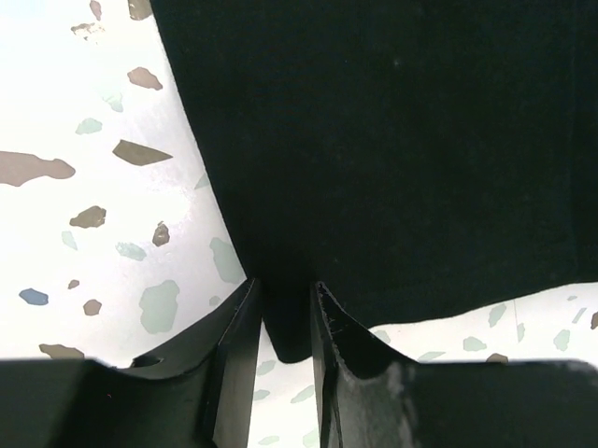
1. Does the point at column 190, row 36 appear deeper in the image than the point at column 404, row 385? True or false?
true
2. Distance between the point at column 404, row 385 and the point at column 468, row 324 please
171 mm
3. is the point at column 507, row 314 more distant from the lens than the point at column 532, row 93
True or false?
true
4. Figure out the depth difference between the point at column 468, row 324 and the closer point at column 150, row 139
61 mm
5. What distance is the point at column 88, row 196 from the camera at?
127 mm
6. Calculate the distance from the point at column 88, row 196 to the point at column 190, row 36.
65 mm
